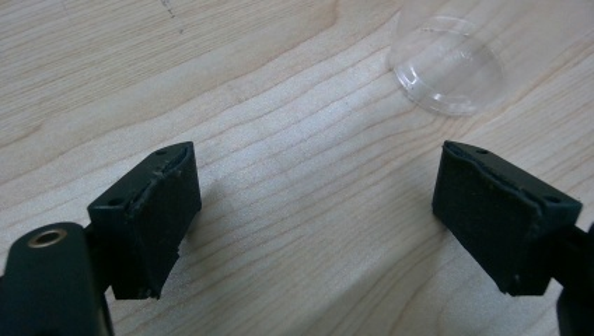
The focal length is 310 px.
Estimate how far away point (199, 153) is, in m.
0.109
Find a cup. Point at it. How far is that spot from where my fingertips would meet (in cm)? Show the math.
Where the fingertips would meet: at (310, 155), depth ~ 10.8 cm
Cup: at (450, 66), depth ~ 12.7 cm
Ahead = object depth - fingertip depth = 12.7 - 10.8 = 1.9 cm
Right of the fingertips ~ 6.0 cm
Down from the fingertips ~ -3.8 cm
Straight-line distance = sqrt(ahead**2 + right**2 + down**2) = sqrt(1.9**2 + 6.0**2 + (-3.8)**2) = 7.4 cm
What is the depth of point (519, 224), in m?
0.061
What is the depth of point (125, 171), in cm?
10.5
